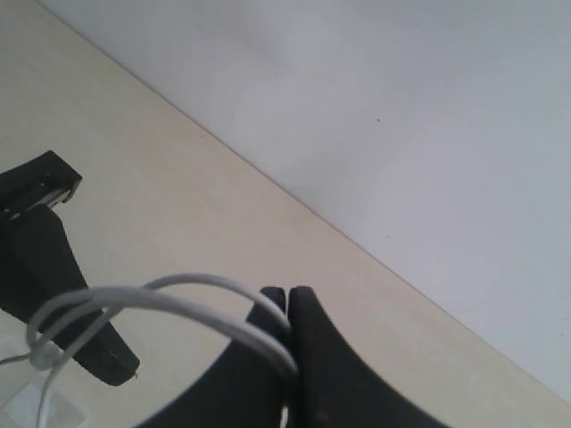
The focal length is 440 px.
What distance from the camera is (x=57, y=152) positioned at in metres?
0.472

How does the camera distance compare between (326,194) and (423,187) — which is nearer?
(423,187)

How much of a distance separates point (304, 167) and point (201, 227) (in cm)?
14.1

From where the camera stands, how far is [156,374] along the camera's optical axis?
385 mm

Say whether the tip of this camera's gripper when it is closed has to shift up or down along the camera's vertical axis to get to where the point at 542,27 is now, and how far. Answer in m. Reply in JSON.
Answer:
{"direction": "up", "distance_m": 0.157}

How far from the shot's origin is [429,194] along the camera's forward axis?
46.1cm

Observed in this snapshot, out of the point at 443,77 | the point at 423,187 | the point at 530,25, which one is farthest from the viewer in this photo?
the point at 423,187

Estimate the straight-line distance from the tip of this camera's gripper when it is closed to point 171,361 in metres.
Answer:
0.312

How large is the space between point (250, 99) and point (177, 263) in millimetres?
201

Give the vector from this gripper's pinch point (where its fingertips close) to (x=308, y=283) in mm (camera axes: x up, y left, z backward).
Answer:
(-66, -27, -375)

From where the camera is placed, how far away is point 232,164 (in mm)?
558

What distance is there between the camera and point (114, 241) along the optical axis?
1.434 feet

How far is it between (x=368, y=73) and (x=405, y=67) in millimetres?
35

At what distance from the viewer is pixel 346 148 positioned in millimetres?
478

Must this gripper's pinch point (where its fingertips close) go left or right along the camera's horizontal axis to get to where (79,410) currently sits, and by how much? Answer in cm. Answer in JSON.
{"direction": "left", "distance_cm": 15.9}

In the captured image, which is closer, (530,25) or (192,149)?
(530,25)

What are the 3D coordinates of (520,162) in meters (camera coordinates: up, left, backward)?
(0.030, -0.211, -0.396)

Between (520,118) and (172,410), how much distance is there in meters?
0.390

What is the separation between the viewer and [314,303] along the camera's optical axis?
0.104 meters

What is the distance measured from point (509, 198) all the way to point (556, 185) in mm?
41

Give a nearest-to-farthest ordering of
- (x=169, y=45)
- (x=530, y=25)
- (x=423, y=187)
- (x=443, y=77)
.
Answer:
(x=530, y=25) < (x=443, y=77) < (x=423, y=187) < (x=169, y=45)

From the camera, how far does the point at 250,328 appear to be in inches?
3.61

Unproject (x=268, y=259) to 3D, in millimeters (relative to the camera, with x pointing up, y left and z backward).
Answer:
(-71, 18, -492)

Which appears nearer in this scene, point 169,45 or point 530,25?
point 530,25

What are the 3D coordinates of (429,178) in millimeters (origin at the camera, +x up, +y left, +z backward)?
(18, -148, -450)

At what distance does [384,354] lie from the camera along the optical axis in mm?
481

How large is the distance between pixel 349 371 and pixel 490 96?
36.0 cm
